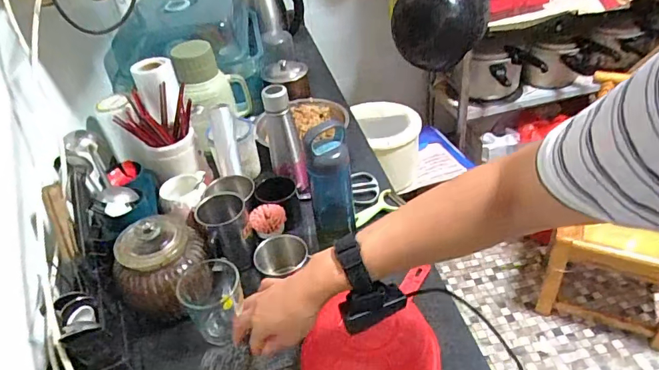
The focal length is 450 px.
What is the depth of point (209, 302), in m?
0.64
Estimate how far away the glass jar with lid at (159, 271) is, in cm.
69.1
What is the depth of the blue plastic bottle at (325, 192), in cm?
73.4
